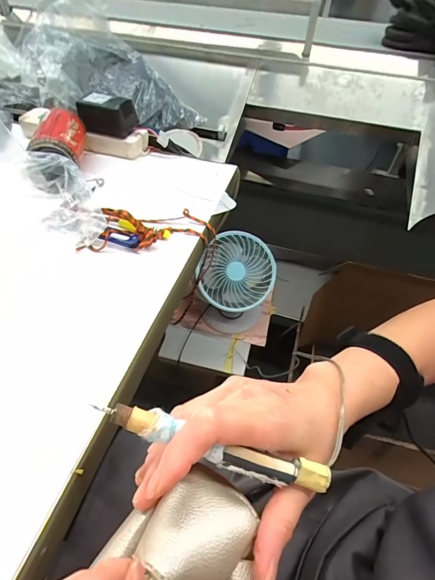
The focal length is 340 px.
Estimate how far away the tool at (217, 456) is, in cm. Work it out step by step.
Edge pixels: (90, 405), (330, 486)
Real size parallel to the image plane ≈ 13.9 cm
Apparent size = √((330 − 90)² + (486 − 405)²) = 253 px
Distance = focal length × real size / apparent size = 340 × 13.9 / 253 = 18.7 cm
